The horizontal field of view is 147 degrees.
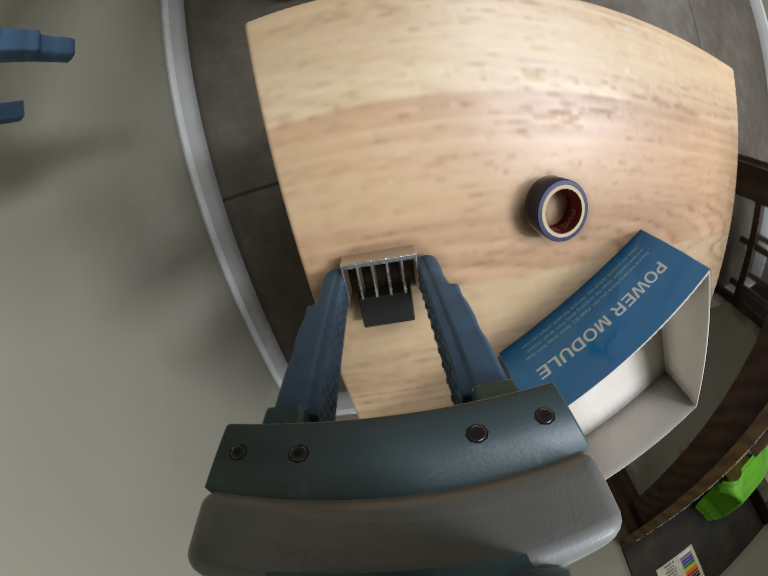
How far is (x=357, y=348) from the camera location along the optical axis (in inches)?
7.69

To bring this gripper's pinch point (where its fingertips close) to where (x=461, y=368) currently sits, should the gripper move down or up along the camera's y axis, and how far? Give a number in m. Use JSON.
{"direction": "down", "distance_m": 0.031}

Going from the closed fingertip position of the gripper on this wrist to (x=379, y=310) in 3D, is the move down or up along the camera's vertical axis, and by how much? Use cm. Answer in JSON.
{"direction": "down", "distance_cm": 2.0}

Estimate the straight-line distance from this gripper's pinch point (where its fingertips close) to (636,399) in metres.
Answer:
0.347

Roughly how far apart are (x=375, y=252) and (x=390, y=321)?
0.041m

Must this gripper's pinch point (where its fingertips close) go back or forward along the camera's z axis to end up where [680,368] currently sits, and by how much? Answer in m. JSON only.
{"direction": "forward", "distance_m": 0.025}

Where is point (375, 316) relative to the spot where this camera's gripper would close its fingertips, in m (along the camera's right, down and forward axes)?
(-0.004, 0.023, 0.001)

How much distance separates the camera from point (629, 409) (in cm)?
25.1

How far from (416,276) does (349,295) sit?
0.038 metres

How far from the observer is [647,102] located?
0.116 metres

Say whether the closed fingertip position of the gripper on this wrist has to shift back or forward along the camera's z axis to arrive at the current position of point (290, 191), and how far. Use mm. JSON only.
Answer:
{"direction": "back", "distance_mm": 22}

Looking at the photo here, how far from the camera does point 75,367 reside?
23.8cm

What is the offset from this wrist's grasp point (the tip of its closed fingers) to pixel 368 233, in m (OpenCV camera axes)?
(-0.007, -0.022, -0.009)

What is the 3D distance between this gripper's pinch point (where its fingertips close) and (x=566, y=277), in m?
0.125

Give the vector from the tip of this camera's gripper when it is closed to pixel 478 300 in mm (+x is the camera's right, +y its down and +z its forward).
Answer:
(61, 15, 13)

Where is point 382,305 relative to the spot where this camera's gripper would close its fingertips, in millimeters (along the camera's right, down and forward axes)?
(0, 17, -2)

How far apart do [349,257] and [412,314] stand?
0.048 meters

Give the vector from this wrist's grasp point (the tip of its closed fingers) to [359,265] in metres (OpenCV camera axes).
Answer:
(-0.011, -0.005, -0.016)

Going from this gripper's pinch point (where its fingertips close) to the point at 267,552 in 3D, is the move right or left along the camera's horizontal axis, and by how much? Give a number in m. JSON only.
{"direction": "left", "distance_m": 0.019}

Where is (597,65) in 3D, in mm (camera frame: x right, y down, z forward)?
(128, -133, 110)
